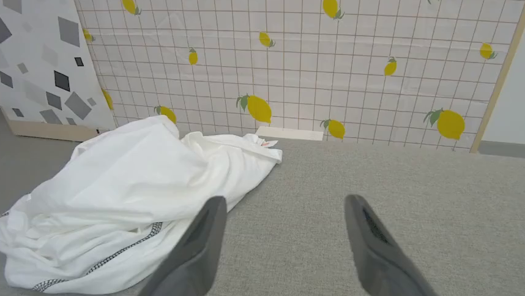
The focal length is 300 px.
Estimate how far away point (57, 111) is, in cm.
115.0
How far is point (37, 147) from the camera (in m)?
1.22
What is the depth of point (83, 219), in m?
0.24
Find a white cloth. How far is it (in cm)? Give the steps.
Location: (88, 232)
Opposite edges: (18, 286), (204, 136)
Span in the image = √((204 − 18)² + (286 − 136)²) = 239 px
True span ≈ 20.7 cm
Depth = focal length × true span ÷ span in the image = 300 × 20.7 ÷ 239 = 26.0 cm
